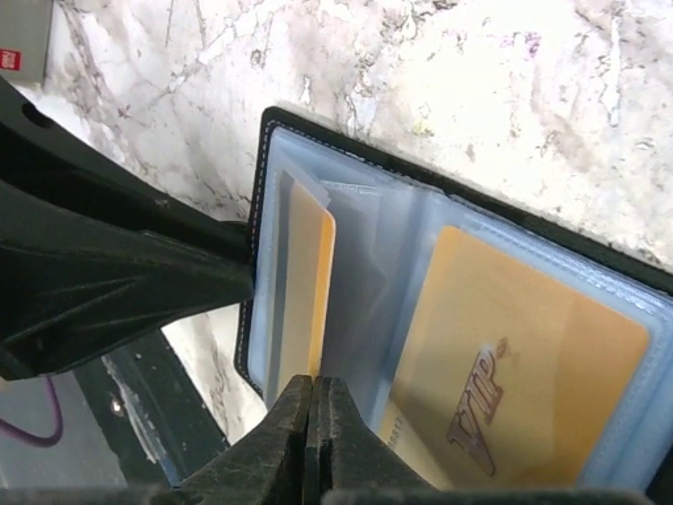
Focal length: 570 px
From the camera's view, to catch the gold card seen at column 305, row 218 before it topples sideways into the gold-tan card seen at column 522, row 354, put the support on its left or right side?
right
Sweeping the gold card seen at column 305, row 218 farther from the gold-tan card seen at column 522, row 354: fingers go on which side of the gold card seen at column 305, row 218, right or left, in the camera view?
right
